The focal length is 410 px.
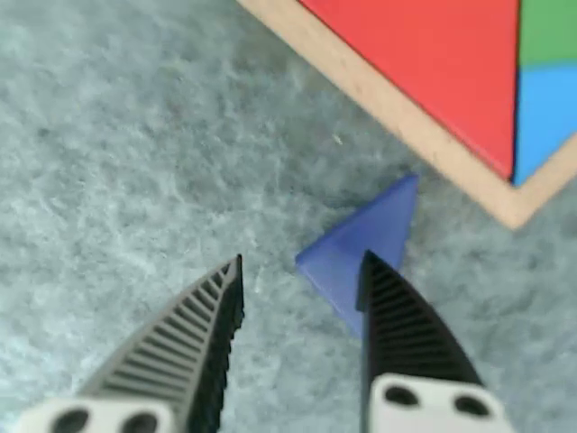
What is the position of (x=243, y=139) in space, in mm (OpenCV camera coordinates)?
(-14, -26, 132)

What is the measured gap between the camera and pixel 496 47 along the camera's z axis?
4.38 inches

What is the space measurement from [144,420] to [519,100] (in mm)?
121

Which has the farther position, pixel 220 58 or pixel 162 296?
pixel 162 296

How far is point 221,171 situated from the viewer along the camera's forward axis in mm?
136

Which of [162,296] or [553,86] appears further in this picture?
[162,296]

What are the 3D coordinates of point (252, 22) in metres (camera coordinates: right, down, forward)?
(-0.010, -0.059, 0.123)

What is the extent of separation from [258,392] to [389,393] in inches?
3.80

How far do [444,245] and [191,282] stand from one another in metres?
0.089

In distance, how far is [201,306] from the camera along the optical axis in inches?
3.92

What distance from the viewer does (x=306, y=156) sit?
133 mm

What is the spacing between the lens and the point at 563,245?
135 mm

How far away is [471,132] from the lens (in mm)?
118

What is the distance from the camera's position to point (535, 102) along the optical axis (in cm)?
11.5

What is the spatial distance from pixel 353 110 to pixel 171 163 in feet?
0.203

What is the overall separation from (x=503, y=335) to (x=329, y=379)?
6.5cm

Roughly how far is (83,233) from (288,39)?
0.096 meters

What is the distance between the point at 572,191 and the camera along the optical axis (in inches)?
5.14

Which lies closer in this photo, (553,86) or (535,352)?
(553,86)

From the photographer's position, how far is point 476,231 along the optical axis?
0.136 meters

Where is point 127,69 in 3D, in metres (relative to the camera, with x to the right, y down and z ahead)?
(-0.050, -0.047, 0.129)
